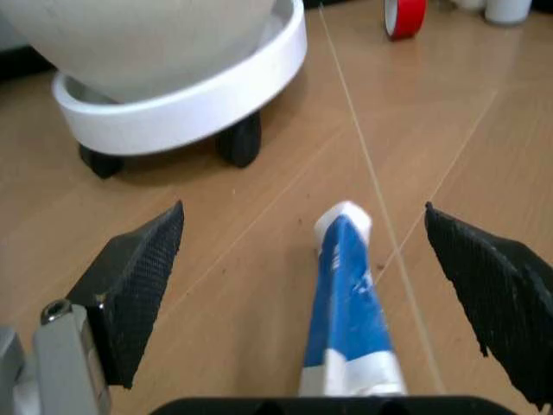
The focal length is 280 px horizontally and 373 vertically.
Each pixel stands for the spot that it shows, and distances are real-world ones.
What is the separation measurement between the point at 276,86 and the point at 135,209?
23.2 centimetres

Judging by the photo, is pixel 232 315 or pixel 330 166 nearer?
pixel 232 315

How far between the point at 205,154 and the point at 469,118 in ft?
1.231

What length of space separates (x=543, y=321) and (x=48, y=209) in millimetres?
541

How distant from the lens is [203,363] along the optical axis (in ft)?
0.806

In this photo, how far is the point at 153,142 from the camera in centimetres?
33.1

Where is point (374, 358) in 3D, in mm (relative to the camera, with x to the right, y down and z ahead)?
(70, 79, 195)

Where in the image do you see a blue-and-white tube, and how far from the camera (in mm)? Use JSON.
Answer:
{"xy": [350, 321], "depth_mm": 207}

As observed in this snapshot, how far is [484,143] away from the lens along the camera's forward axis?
1.118ft

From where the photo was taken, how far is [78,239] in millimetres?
370

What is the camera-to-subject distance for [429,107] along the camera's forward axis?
40.2cm

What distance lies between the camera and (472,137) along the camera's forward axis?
350 millimetres

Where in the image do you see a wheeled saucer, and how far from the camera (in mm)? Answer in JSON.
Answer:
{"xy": [191, 104], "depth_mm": 321}

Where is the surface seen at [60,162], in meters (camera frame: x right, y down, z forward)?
(-0.385, -0.062, 0.495)

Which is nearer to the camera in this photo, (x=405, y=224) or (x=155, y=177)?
(x=405, y=224)

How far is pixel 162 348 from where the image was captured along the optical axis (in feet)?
0.854

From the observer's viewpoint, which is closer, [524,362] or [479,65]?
[524,362]

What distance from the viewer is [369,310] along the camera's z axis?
21.5 centimetres

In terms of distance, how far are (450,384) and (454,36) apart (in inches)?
19.76
